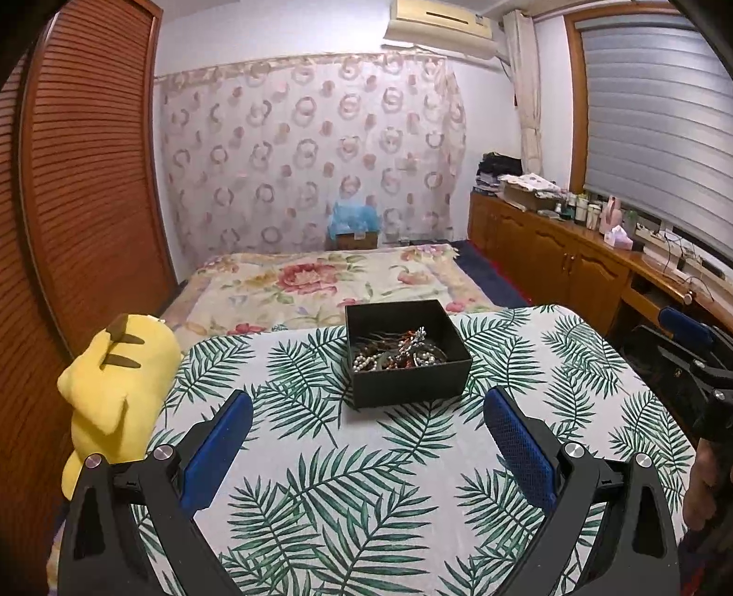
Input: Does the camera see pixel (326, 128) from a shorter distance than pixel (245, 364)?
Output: No
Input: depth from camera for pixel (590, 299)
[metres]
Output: 1.13
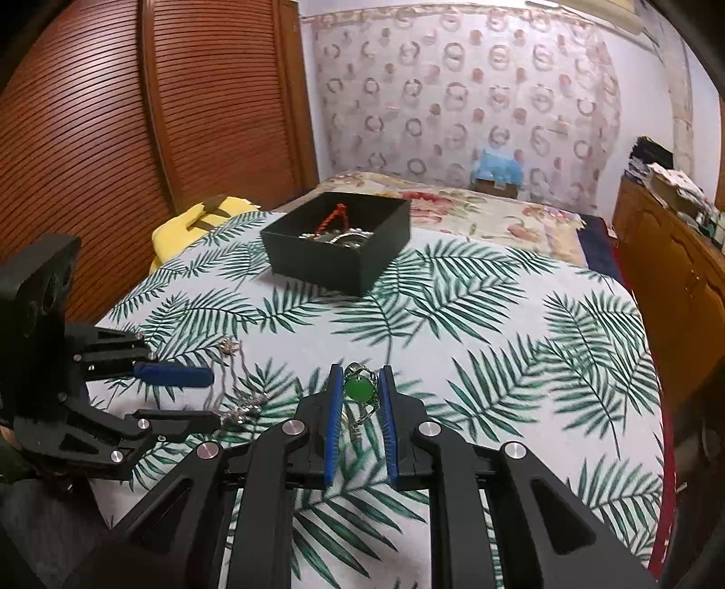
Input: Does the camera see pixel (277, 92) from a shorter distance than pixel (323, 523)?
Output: No
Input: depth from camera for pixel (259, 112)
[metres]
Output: 0.97
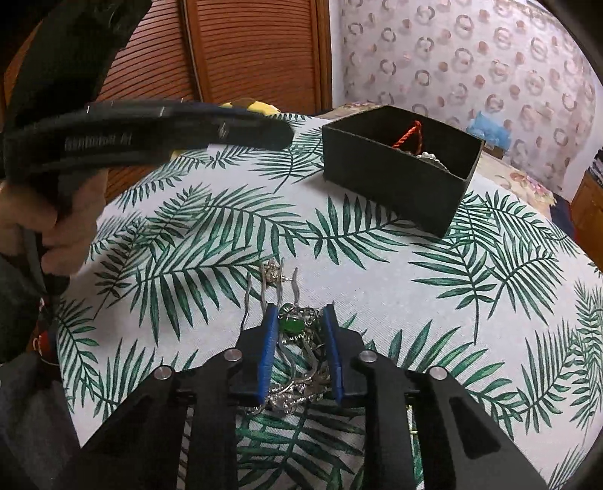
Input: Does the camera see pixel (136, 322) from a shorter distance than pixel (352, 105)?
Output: Yes
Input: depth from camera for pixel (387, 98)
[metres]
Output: 1.62
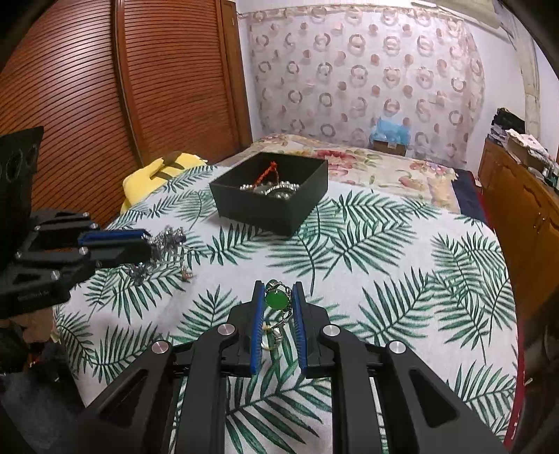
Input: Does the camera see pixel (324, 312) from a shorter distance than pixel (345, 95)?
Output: Yes
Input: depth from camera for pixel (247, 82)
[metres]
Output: 1.86
